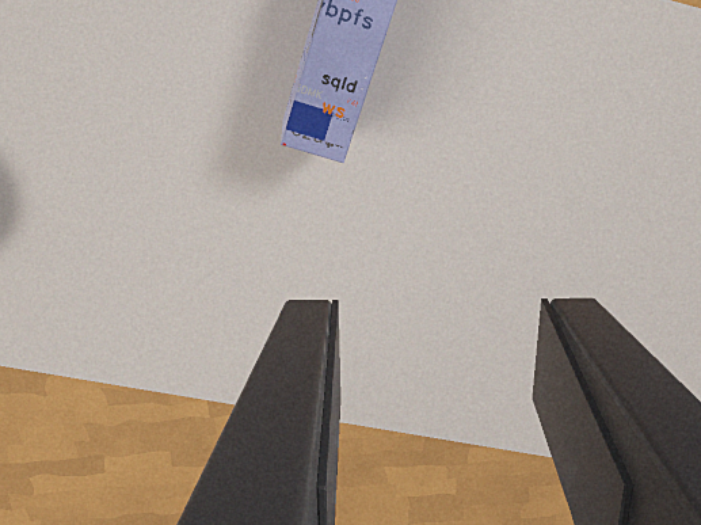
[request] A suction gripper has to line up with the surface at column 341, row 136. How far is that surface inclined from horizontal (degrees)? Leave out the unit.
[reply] 0
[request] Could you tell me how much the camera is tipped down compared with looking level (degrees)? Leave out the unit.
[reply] 66
